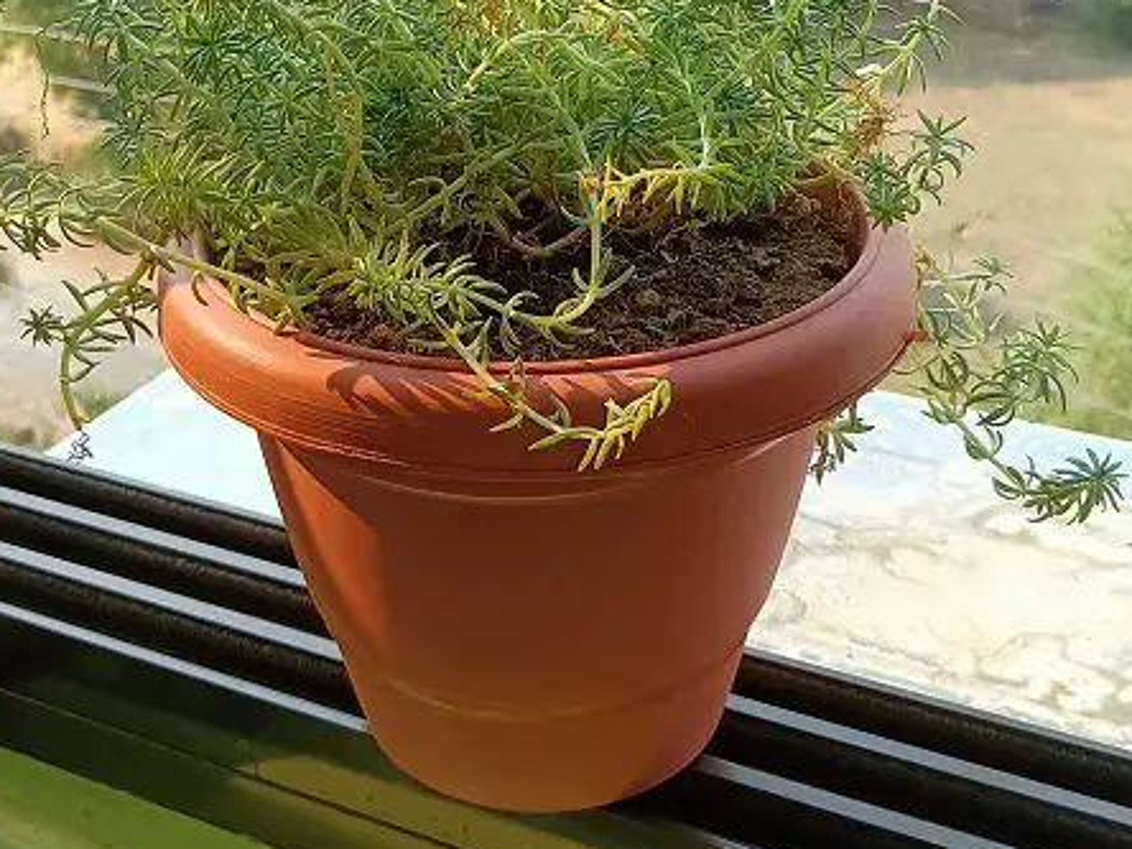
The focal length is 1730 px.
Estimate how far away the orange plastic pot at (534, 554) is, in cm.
65.3
